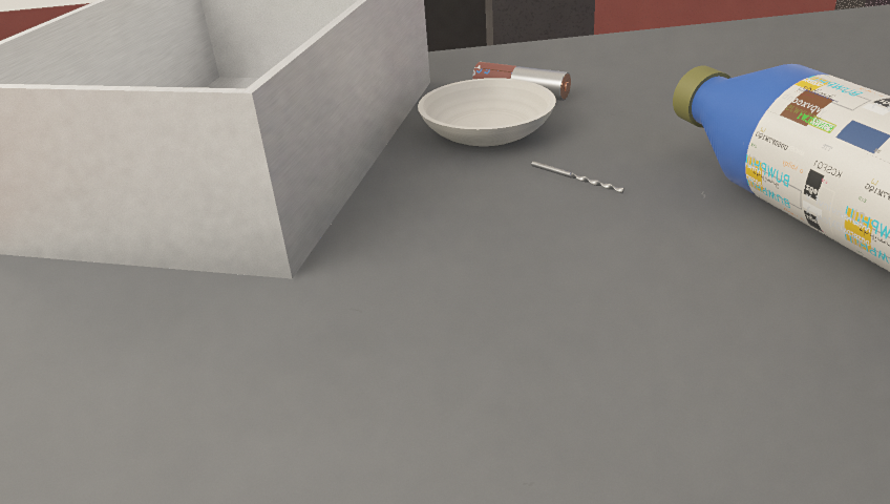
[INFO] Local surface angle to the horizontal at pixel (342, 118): 90°
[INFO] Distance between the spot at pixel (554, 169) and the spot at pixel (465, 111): 9.4 cm
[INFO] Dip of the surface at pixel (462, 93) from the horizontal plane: 57°
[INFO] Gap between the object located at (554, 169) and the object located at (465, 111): 1.9 cm
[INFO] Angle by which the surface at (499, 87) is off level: 62°
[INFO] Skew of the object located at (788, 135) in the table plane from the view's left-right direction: 67°
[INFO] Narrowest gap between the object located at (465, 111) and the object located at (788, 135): 6.6 cm
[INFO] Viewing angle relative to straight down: 57°
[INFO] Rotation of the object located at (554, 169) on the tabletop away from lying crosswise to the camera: 42°
